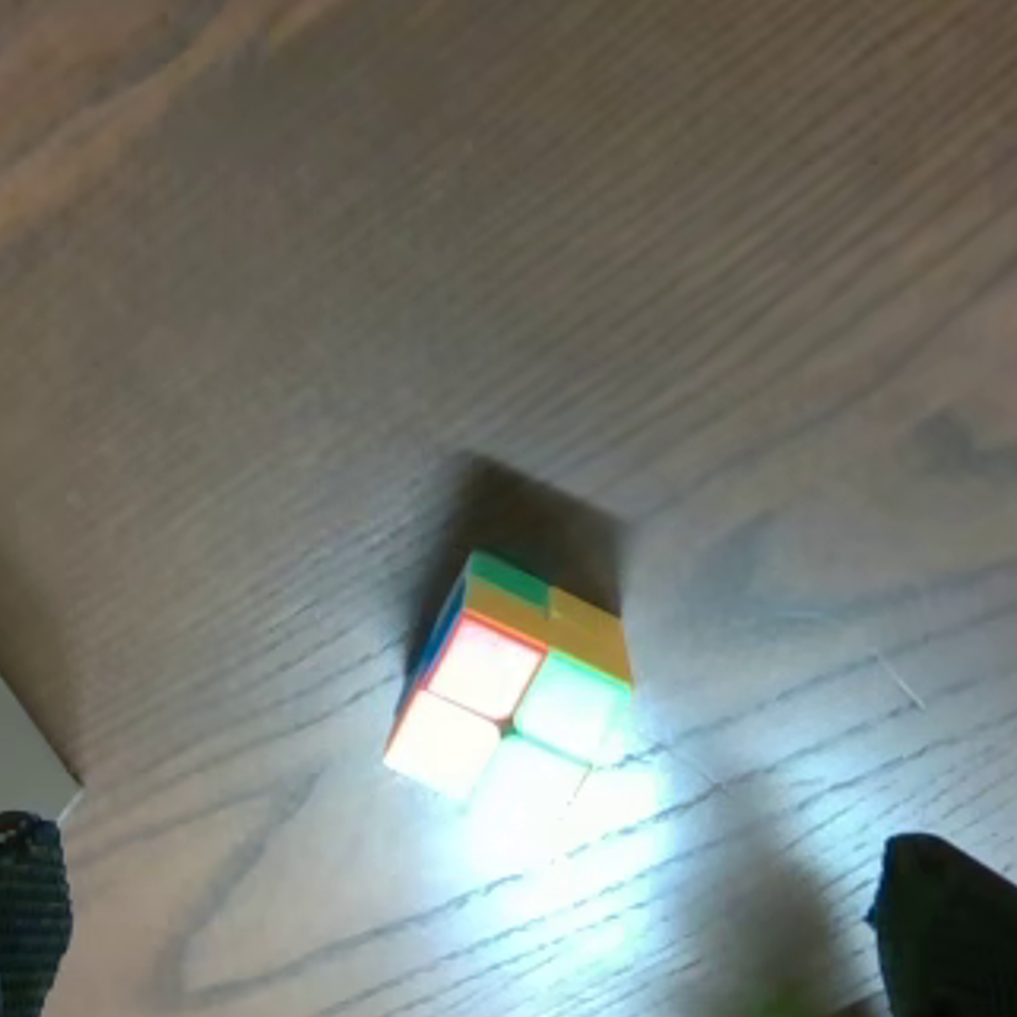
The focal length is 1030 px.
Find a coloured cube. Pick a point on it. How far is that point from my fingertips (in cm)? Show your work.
Where the fingertips would meet: pixel (461, 905), depth ≈ 9.5 cm
Coloured cube: pixel (524, 670), depth ≈ 26.2 cm
Forward = object depth − fingertip depth = 26.2 − 9.5 = 16.7 cm
Right of the fingertips ≈ 1.6 cm
Down from the fingertips ≈ 0.1 cm
Straight-line distance = √(forward² + right² + down²) = √(16.7² + 1.6² + 0.1²) = 16.8 cm
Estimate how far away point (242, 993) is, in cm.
35.7
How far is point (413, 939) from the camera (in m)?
0.35
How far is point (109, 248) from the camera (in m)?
0.29
